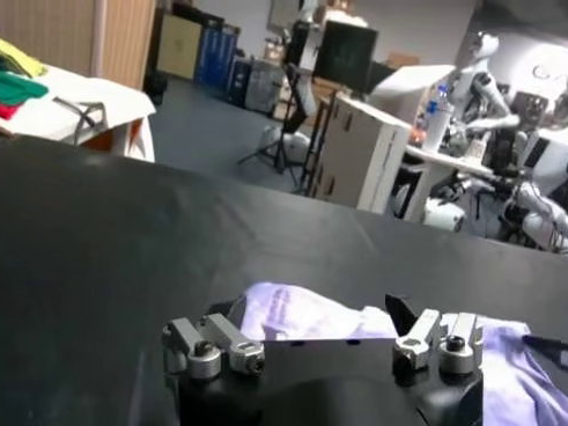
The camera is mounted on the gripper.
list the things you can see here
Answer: a gripper, a light purple cloth, a black table, a white table with colourful fabric, a monitor, cabinets and a white humanoid robot.
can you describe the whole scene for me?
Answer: a gripper is held over a dark table with a crumpled light purple cloth on it. behind the table is a cluttered room with a white humanoid robot on the right, a dark monitor and some cabinets. on the left there's a white table with yellow, green and red fabric on it.
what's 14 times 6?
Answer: 14 times 6 is 84.
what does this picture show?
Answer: it shows a gripper's view of a light purple cloth on a black table, with a busy lab-like room in the background.
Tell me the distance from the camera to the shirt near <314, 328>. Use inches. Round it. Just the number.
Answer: 11
